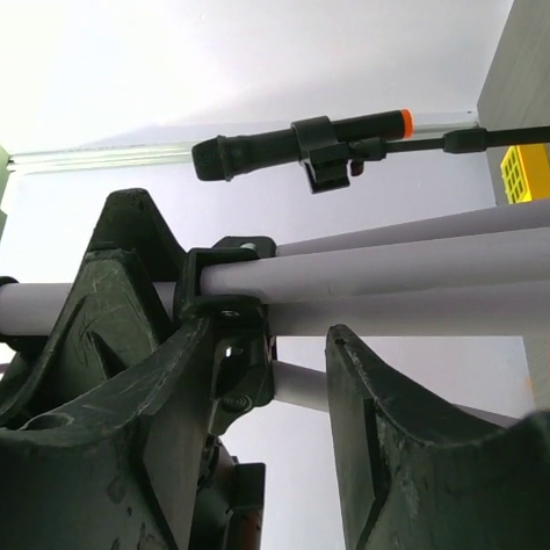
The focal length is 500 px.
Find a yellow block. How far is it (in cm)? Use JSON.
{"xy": [527, 174], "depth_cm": 60.7}
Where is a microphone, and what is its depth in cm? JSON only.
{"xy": [226, 157], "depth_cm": 52.2}
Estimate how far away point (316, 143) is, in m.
0.517
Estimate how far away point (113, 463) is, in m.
0.057
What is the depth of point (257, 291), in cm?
14.3
